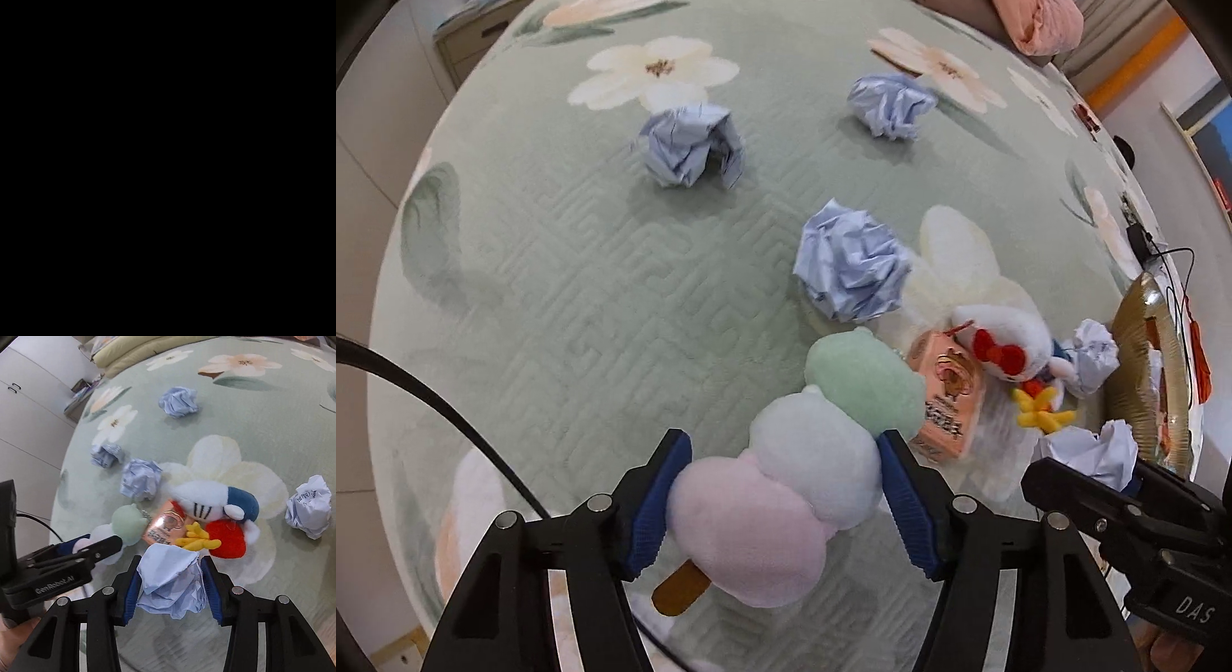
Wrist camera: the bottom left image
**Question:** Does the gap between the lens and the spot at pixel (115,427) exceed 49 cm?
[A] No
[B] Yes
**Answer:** A

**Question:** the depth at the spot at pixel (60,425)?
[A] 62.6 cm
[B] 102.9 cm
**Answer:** B

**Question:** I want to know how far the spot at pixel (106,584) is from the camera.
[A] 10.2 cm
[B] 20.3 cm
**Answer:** B

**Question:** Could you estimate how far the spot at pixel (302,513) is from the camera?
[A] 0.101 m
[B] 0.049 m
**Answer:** A

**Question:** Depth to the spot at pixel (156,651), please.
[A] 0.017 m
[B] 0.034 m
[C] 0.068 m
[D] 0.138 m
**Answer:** D

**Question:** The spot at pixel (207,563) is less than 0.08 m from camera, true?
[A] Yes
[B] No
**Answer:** B

